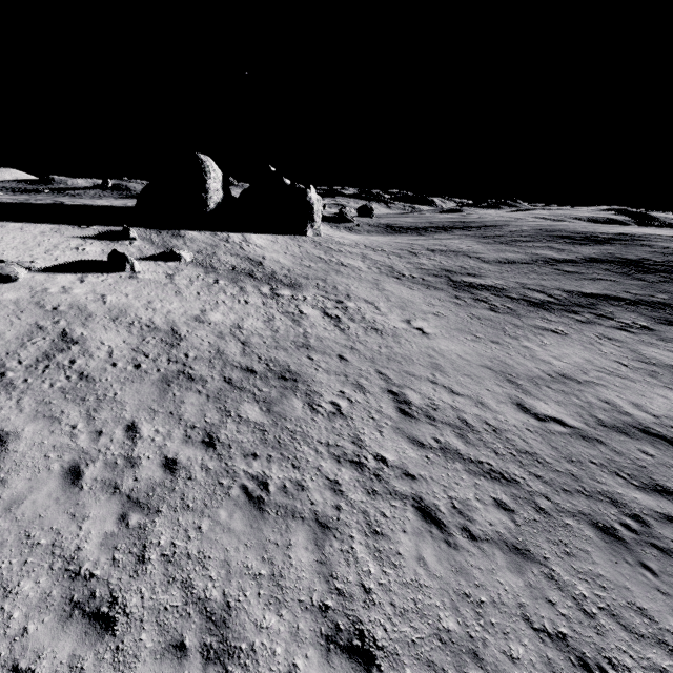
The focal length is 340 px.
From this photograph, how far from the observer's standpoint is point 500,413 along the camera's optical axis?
11938 mm

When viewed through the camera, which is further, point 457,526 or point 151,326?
point 151,326

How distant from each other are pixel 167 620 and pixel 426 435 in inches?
300

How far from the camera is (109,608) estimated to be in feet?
18.0

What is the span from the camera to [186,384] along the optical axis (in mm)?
11500

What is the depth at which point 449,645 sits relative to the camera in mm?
5566

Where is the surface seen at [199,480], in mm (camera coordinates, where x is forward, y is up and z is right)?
(8008, -3416, -3266)

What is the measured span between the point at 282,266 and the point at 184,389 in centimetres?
1863

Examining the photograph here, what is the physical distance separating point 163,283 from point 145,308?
4.02 m

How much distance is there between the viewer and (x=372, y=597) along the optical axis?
6.11 metres

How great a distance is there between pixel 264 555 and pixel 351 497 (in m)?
2.35

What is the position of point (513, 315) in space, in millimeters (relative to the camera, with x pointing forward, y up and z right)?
(21984, 1340, 11576)

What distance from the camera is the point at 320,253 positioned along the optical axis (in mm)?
34188

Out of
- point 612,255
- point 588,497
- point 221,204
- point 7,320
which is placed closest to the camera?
point 588,497

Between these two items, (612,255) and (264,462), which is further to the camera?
(612,255)

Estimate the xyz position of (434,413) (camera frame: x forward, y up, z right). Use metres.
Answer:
(11.62, -2.67, 3.40)

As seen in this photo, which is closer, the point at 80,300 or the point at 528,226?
the point at 80,300

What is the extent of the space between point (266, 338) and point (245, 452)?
7.51m

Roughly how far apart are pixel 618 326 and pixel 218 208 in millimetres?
34548

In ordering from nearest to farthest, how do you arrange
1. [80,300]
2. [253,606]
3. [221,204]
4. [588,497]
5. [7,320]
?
[253,606], [588,497], [7,320], [80,300], [221,204]

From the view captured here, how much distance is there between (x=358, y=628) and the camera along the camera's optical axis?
18.5 feet

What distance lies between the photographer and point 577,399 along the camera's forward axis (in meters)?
13.1

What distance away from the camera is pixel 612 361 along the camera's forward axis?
53.8 feet
